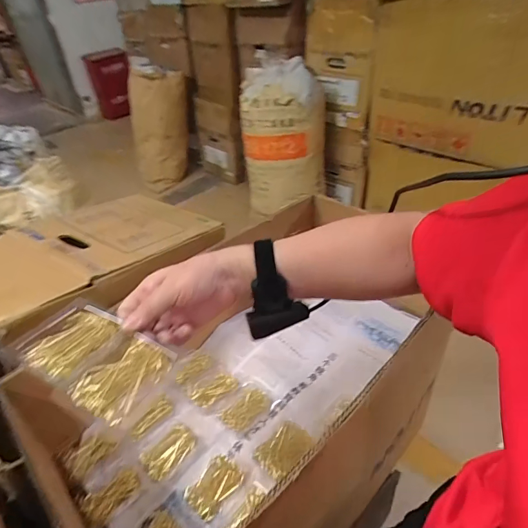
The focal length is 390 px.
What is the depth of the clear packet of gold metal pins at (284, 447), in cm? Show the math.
Edge pixels: (264, 469), (304, 429)
True size ≈ 7.4 cm
Size in pixels = √((304 − 264)² + (469 − 429)²) = 57 px
Distance = focal length × true size ÷ size in pixels = 390 × 7.4 ÷ 57 = 50.6 cm
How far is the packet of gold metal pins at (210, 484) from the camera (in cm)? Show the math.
Edge pixels: (236, 463), (193, 511)
True size ≈ 8.1 cm
Size in pixels = √((236 − 193)² + (511 − 463)²) = 64 px
Distance = focal length × true size ÷ size in pixels = 390 × 8.1 ÷ 64 = 49.4 cm
